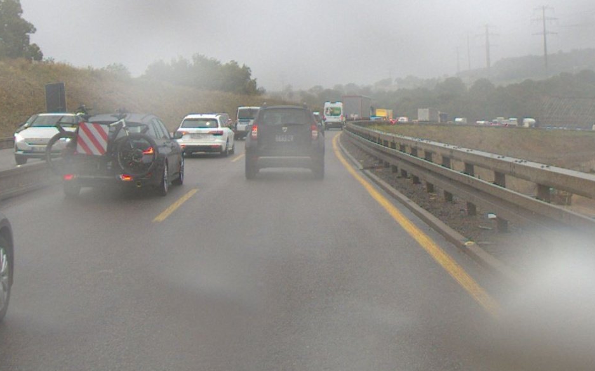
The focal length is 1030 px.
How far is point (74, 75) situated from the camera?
1643cm

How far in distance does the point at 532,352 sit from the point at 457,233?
551cm

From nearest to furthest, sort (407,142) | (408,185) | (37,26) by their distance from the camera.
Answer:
1. (37,26)
2. (408,185)
3. (407,142)

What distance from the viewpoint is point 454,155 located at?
15.0 m

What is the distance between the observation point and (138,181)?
17.1 meters

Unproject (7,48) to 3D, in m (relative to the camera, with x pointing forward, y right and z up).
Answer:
(16.16, -4.59, 2.07)

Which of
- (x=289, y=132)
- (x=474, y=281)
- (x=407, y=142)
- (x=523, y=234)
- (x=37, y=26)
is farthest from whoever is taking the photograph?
(x=289, y=132)

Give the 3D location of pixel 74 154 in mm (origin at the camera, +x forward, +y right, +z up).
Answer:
(16519, -3587, 475)

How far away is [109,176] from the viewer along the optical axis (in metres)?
16.6

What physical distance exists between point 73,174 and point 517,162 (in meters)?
8.15

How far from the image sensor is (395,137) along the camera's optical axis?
2324 cm

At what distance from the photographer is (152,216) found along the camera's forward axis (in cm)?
1671

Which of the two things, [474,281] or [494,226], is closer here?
[474,281]

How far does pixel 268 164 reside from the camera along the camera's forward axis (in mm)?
22549

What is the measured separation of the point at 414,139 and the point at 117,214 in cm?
607

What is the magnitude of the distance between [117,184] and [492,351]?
1138cm

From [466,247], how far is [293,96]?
11.7 meters

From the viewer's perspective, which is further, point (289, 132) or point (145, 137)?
point (289, 132)

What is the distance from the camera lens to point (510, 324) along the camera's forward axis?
7370 mm

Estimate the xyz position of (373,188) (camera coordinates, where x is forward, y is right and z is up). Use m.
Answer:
(19.84, 1.46, -0.04)

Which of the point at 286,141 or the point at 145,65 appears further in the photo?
the point at 286,141

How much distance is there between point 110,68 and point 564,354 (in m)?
11.3

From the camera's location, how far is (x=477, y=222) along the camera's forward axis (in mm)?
12928
